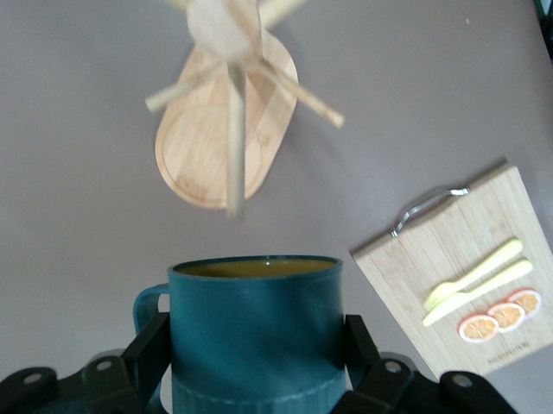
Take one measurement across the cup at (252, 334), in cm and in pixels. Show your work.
Actual size: about 7.0 cm
Edge pixels: (171, 334), (342, 334)
Size in pixels = 342 - 171 = 171 px
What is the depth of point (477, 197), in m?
0.438
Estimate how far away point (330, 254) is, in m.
0.477
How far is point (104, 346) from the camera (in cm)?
52.1
